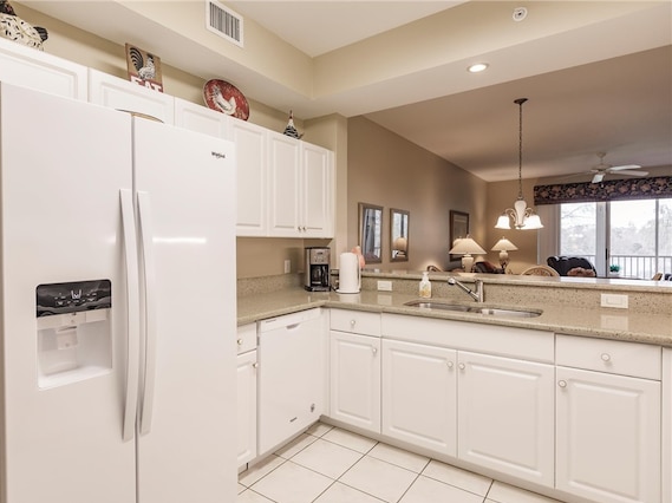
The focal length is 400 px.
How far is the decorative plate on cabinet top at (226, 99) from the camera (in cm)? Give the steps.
Opposite edges: (203, 89), (249, 106)
Actual size: about 32.5 cm
Size in the image = sqrt((249 - 203)^2 + (106 - 89)^2) = 49 px
Distance from the camera = focal length * actual size / size in the image = 400 * 32.5 / 49 = 265.3 cm
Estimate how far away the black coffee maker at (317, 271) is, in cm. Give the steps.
Opposite edges: (317, 246), (317, 291)
Actual size: about 35.1 cm
Size in the image = 291 - 246 = 45 px
Distance from the camera = focal length * actual size / size in the image = 400 * 35.1 / 45 = 312.0 cm
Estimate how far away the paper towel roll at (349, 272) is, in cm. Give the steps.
Opposite edges: (349, 251), (349, 294)
Actual size: about 31.6 cm
Size in the image = 294 - 251 = 43 px
Distance from the camera = focal length * actual size / size in the image = 400 * 31.6 / 43 = 294.0 cm
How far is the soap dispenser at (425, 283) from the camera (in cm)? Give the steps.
Opposite edges: (425, 271), (425, 298)
Actual size: about 19.1 cm
Size in the image = 298 - 271 = 27 px
Distance from the camera = focal length * actual size / size in the image = 400 * 19.1 / 27 = 283.0 cm
